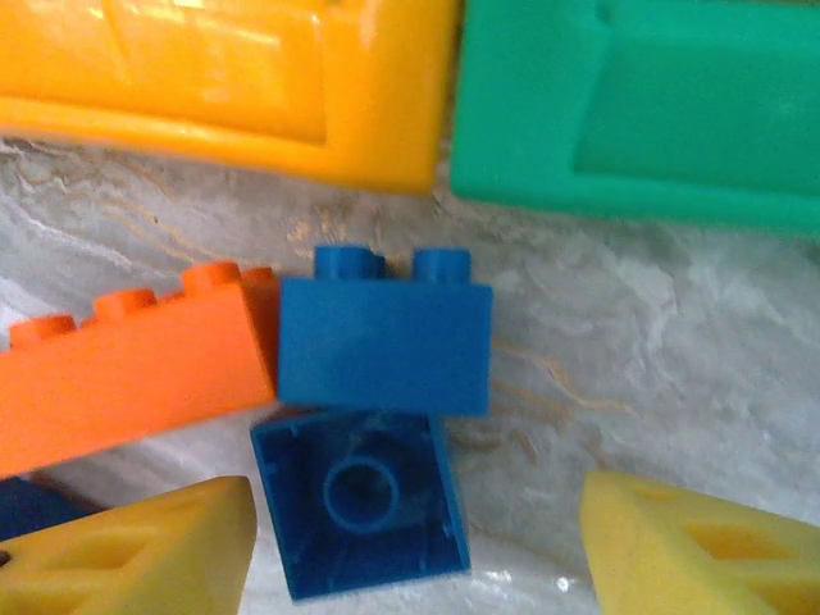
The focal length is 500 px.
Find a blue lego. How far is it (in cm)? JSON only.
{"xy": [368, 340], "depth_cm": 7.4}
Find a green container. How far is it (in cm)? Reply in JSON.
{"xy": [610, 108], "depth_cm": 5.8}
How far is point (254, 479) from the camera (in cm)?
10.9
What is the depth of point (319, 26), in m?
0.058
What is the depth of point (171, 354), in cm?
7.6
